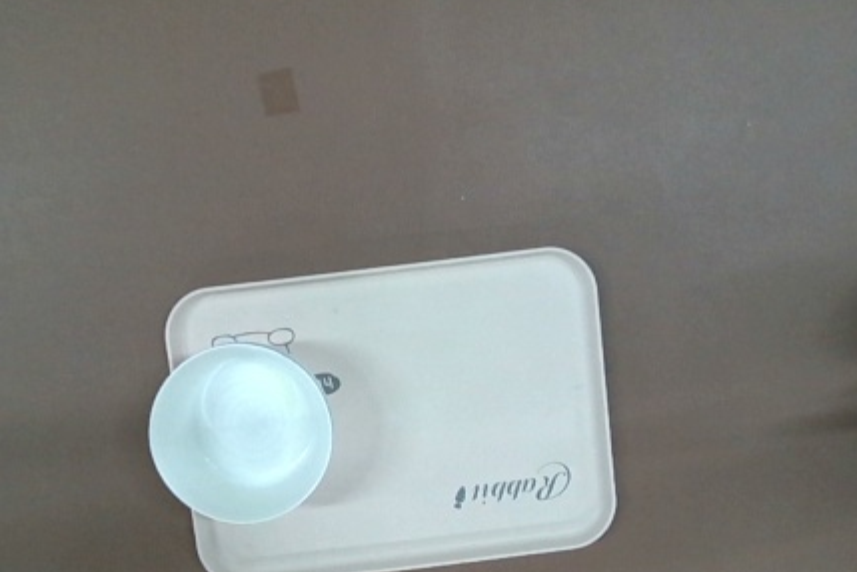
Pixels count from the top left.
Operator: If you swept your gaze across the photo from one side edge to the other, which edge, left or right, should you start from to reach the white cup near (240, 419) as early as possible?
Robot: left
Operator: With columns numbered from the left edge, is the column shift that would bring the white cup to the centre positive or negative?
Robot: positive
